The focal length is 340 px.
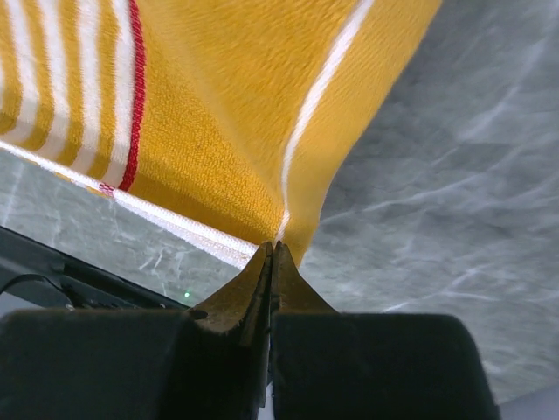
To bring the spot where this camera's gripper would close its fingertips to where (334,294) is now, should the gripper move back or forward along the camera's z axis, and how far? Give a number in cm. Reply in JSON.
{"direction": "forward", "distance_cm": 6.9}

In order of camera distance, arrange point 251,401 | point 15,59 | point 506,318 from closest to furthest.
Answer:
point 251,401 < point 15,59 < point 506,318

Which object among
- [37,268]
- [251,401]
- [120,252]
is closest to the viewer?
[251,401]

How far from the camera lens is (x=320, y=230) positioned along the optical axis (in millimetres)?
185

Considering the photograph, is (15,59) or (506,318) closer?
(15,59)

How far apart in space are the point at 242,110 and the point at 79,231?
0.573ft

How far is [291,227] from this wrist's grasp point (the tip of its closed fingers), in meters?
0.022

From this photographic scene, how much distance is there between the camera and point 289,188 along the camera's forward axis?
0.518 feet

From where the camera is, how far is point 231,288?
0.308ft

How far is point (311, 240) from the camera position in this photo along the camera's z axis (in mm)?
190

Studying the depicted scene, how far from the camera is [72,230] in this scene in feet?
0.811

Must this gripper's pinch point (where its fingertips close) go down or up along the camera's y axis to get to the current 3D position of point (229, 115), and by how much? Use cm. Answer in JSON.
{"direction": "up", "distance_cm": 5.9}

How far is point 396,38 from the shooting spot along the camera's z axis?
113mm

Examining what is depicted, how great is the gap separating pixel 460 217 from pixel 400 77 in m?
0.072

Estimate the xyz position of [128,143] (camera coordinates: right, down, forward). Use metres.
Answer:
(-0.079, -0.033, 0.171)

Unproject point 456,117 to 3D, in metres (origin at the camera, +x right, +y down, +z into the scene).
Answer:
(0.065, -0.034, 0.130)

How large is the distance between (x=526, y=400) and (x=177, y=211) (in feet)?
0.897

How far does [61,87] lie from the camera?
0.161 metres

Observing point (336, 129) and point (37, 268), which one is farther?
point (37, 268)

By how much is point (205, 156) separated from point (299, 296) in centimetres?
9.8

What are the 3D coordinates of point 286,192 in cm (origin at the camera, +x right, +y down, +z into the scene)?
(0.0, -0.7, 16.0)

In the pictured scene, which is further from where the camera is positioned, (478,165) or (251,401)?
(478,165)

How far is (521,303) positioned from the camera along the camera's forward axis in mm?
183

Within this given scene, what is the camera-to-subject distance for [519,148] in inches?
5.16

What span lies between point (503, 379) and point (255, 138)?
23.6cm

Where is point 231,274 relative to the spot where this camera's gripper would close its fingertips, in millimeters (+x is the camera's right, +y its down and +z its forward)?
(-31, 26, 83)

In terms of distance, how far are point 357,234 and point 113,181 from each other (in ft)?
0.425
